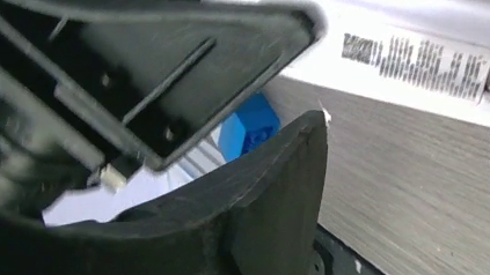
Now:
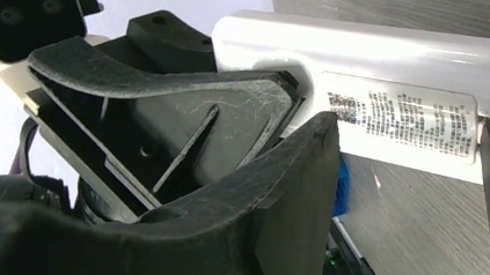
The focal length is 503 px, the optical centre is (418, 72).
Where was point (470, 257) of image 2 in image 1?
[451, 145]
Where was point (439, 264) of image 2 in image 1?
[408, 168]
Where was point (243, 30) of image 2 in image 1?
moved
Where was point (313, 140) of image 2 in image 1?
on the gripper
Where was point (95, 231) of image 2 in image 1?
on the gripper
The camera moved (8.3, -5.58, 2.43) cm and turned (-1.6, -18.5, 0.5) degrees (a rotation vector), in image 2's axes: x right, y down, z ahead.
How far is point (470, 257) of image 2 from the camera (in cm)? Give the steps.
In image 1: (451, 145)
Lens distortion: small
With the camera's turn undone = (451, 145) rotated by (1.6, 18.5, -0.5) degrees = (624, 135)
Parallax in x = 624 - 470 = 154 px
Pixels from centre = 624 - 418 = 206 px
Depth = (focal length * move right - pixels from centre * move ahead) / parallax = (503 * 8.3 - 206 * 2.43) / 154 = (4174.9 - 500.58) / 154 = 3674.32 / 154 = 23.9 cm
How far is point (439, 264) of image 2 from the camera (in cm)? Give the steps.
In image 1: (408, 168)
Lens distortion: small
With the camera's turn undone = (408, 168) rotated by (1.6, 18.5, -0.5) degrees = (576, 157)
Parallax in x = 576 - 439 = 137 px
Pixels from centre = 576 - 418 = 158 px
Depth = (focal length * move right - pixels from centre * move ahead) / parallax = (503 * 8.3 - 158 * 2.43) / 137 = (4174.9 - 383.94) / 137 = 3790.96 / 137 = 27.7 cm
